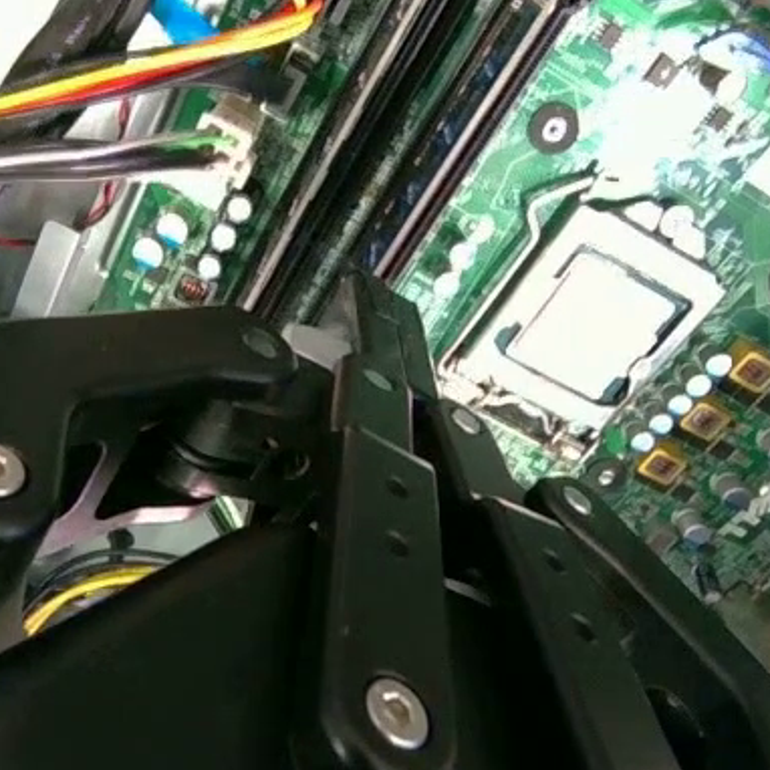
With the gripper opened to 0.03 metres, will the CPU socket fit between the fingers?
No
